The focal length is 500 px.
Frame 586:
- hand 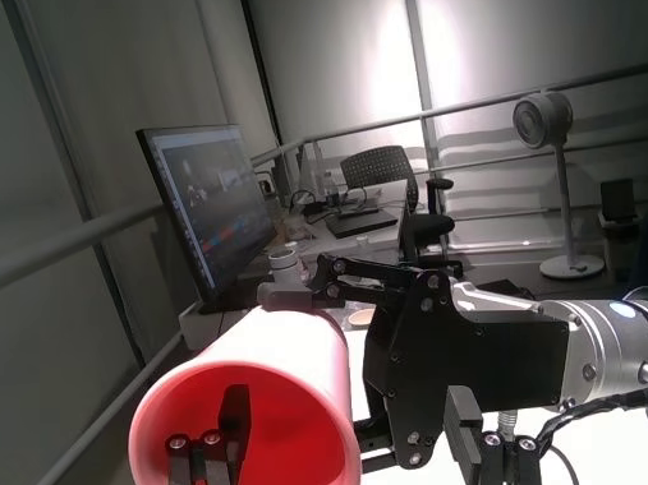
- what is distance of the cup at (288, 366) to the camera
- 13.5cm
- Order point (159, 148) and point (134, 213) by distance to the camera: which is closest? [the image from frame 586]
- point (159, 148)
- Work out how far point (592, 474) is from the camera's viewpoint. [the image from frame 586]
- 41.6cm
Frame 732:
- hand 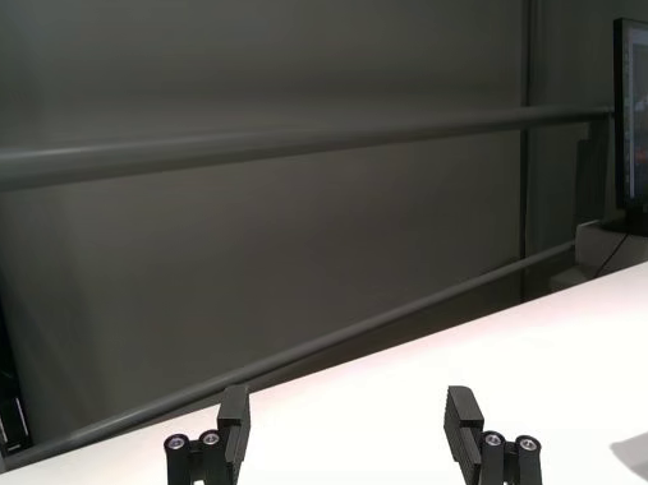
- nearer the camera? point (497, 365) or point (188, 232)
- point (497, 365)
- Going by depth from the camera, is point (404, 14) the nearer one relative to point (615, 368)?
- no
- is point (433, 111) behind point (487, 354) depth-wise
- yes
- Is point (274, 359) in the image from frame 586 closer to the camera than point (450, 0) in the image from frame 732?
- yes
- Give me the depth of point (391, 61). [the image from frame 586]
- 313.7cm
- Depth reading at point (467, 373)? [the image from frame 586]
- 22.3cm
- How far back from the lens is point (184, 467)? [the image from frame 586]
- 13.9cm
